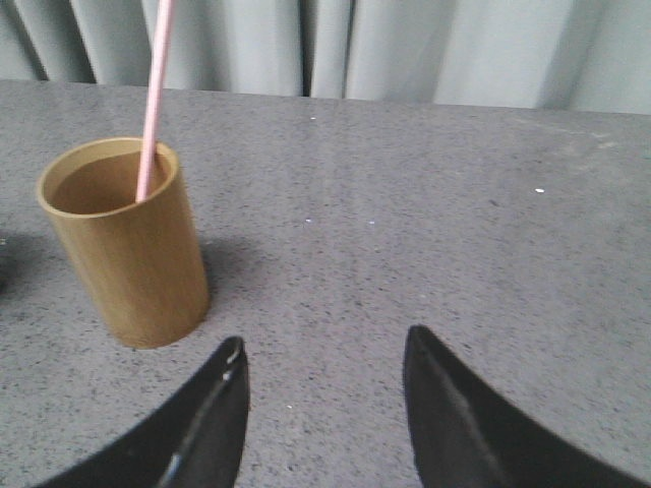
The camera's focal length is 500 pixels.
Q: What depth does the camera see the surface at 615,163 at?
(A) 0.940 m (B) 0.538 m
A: (B) 0.538 m
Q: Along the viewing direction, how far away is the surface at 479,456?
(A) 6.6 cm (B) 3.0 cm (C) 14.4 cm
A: (A) 6.6 cm
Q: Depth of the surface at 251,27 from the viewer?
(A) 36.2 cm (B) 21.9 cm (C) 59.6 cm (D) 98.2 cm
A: (C) 59.6 cm
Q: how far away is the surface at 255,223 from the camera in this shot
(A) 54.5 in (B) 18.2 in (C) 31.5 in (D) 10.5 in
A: (B) 18.2 in
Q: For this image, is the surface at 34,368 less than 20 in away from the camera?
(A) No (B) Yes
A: (B) Yes
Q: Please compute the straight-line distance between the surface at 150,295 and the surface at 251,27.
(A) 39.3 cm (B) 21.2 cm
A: (A) 39.3 cm
